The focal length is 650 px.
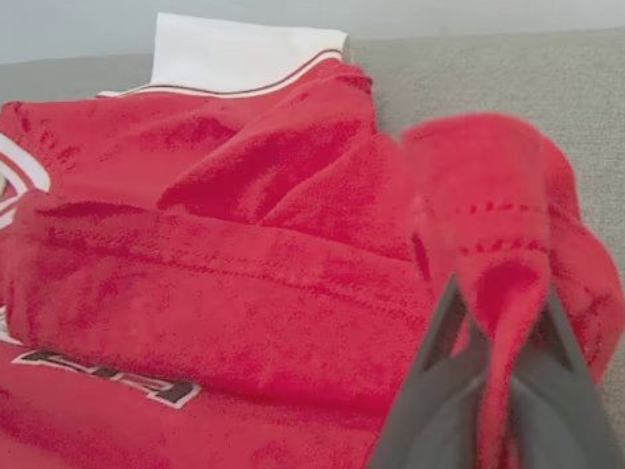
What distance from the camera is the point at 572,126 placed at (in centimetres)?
26.4

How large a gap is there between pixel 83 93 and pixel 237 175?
233 millimetres

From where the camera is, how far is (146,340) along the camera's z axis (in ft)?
0.749

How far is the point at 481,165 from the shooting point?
4.11 inches

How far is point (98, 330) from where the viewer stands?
0.237 m

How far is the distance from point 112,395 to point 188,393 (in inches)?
0.81

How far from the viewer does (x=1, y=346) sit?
0.252 m

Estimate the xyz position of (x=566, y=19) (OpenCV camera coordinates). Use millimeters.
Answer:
(197, -175, 486)

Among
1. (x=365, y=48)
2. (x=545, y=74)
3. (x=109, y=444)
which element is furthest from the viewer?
(x=365, y=48)

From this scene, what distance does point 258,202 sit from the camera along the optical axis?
10.46 inches

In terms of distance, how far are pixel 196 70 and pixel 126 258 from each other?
0.192 metres

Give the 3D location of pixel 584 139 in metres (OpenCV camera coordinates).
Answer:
(0.112, -0.041, 0.253)

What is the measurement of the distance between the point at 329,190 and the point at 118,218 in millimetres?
70

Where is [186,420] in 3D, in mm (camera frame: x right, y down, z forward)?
(-33, 52, 196)

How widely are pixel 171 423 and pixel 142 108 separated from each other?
0.703 feet

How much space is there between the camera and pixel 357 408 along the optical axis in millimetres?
188

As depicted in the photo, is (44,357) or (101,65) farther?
(101,65)

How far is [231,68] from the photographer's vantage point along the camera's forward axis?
1.294ft

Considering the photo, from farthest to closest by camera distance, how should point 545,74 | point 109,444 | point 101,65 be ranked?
point 101,65, point 545,74, point 109,444

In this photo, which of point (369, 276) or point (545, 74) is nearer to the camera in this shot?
point (369, 276)

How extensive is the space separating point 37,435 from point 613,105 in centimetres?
24.8

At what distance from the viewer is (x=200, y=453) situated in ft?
0.615

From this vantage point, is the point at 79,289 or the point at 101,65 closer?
the point at 79,289
